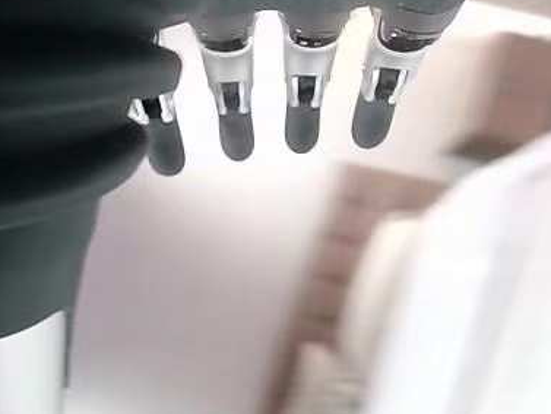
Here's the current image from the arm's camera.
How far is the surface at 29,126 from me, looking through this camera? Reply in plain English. From the lens, the surface at 29,126 is about 56 millimetres away.
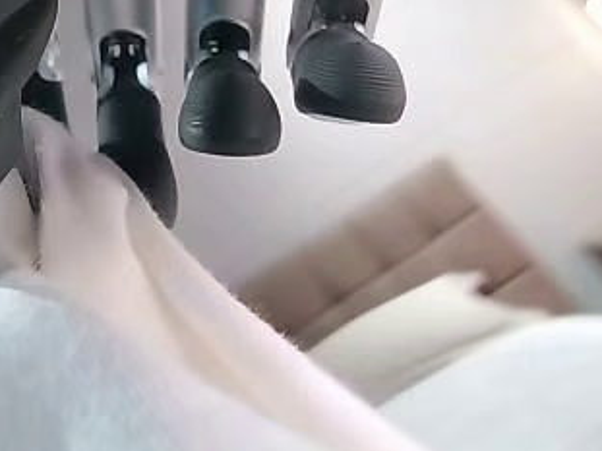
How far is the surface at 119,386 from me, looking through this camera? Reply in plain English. From the lens, the surface at 119,386 is about 92 millimetres away.
